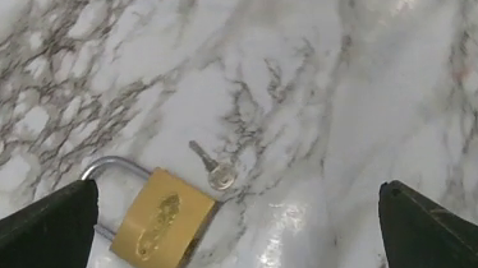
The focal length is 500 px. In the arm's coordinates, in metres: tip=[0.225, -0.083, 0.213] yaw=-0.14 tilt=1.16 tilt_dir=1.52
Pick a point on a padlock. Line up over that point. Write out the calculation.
Padlock: at (169, 216)
Spot straight below the gripper: (314, 239)
Error right in the image ≈ -0.094 m
Error up in the image ≈ 0.016 m
Image right, in the arm's axes = (cos(yaw), sin(yaw)) = (cos(-0.14), sin(-0.14)) = (0.990, -0.140)
Image up, in the arm's axes = (-sin(yaw), cos(yaw)) = (0.140, 0.990)
Move = error right · image right + error up · image up = -0.094 · (0.990, -0.140) + 0.016 · (0.140, 0.990) = (-0.091, 0.029) m
Target = tip + move = (0.225, -0.083) + (-0.091, 0.029) = (0.134, -0.054) m
Distance to move = √((-0.091)² + 0.029²) = 0.096 m
Lined up to begin with (within 0.02 m)? 0.096 ≥ 0.02, so no
